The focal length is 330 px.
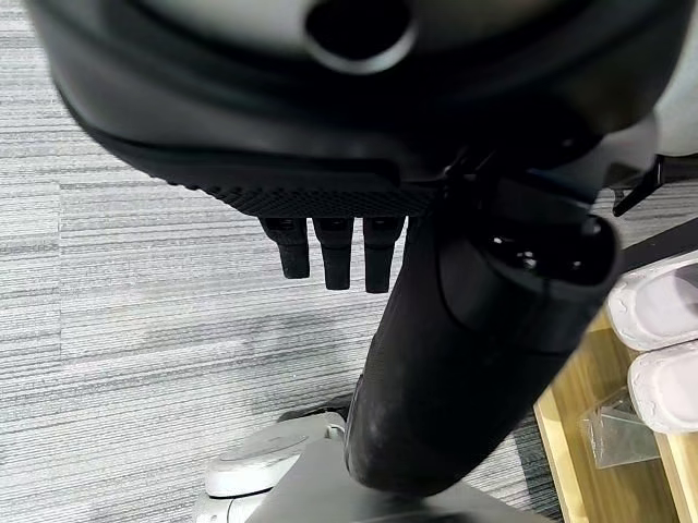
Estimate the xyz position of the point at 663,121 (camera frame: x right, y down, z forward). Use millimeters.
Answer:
(514, -264, 564)

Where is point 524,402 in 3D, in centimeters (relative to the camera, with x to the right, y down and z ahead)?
(2.9, 2.4, 6.1)

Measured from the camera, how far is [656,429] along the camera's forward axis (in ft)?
1.10

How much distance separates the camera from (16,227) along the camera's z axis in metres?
0.48

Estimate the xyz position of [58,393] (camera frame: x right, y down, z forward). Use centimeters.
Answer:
(-41.8, 16.3, 44.6)

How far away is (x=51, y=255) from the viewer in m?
0.48

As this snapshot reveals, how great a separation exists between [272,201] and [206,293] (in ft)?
1.64

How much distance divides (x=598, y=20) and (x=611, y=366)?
2.157 feet

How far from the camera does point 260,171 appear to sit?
6.1 cm

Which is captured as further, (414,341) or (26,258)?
(26,258)

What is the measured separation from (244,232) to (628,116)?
0.57 m

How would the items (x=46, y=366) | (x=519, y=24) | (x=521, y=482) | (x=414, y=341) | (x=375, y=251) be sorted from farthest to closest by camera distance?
1. (x=521, y=482)
2. (x=46, y=366)
3. (x=375, y=251)
4. (x=414, y=341)
5. (x=519, y=24)

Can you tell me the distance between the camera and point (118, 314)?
0.49 metres

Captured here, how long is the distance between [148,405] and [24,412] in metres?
0.15

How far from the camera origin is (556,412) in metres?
0.51

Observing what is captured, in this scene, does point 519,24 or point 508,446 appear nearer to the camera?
point 519,24

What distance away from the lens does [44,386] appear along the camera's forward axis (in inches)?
17.49

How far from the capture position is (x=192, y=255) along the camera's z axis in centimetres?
53.4

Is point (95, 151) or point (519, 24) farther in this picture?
point (95, 151)

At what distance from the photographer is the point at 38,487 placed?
0.41 metres

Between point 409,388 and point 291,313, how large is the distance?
0.50 meters

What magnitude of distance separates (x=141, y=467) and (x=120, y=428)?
6.1cm

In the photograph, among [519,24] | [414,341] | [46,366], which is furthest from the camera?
[46,366]
